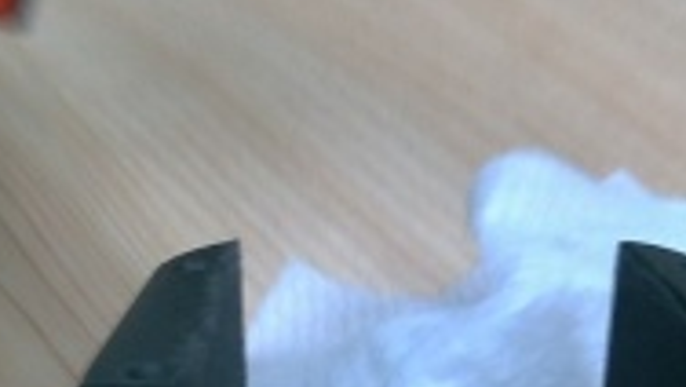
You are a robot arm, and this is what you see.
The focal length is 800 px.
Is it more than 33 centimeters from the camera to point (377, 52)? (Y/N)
N.
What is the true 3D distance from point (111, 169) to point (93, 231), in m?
0.021 meters.
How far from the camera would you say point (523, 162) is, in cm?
18.7 centimeters.
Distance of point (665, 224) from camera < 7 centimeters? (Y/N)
N.
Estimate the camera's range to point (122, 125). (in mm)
215 millimeters.
